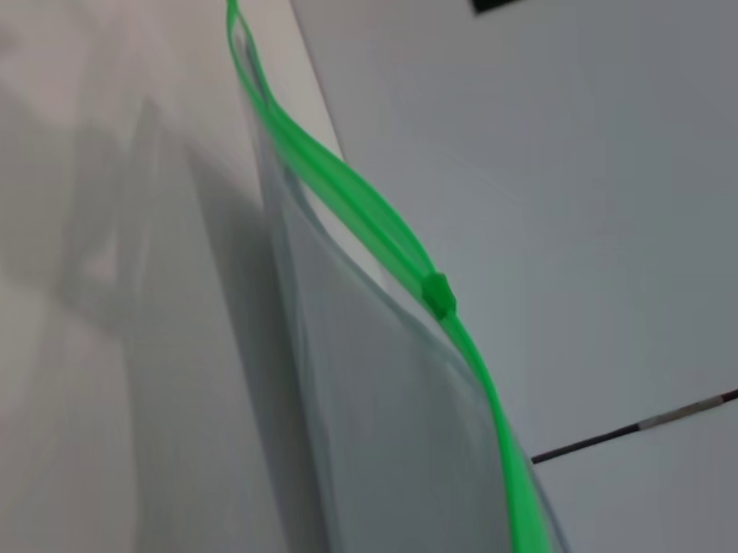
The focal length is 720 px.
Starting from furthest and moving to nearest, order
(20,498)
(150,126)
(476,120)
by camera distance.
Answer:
(476,120), (150,126), (20,498)

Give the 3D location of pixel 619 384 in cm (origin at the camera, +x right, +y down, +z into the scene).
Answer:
(14.2, 6.1, 41.1)

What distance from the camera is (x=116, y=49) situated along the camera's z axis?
341mm

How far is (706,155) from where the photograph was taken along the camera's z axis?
400 mm

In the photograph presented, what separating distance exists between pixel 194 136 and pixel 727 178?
284mm

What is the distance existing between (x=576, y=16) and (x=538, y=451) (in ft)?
0.875

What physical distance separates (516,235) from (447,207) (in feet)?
0.171

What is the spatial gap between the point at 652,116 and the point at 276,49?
242 millimetres

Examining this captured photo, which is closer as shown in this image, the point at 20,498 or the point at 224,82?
the point at 20,498

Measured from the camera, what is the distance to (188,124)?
0.365m

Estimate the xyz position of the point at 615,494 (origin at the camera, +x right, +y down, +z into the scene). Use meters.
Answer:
(0.138, 0.122, 0.407)

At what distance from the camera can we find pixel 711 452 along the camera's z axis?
383 millimetres

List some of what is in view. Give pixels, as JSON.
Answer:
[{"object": "bag", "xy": [366, 440]}, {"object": "slider", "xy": [438, 294]}, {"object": "zipper", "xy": [366, 215]}]

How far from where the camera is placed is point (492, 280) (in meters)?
0.457

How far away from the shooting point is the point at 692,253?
39.8 centimetres

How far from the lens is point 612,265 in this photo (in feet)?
1.377

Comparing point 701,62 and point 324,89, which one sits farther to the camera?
point 324,89

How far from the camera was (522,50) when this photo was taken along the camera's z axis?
1.520 feet
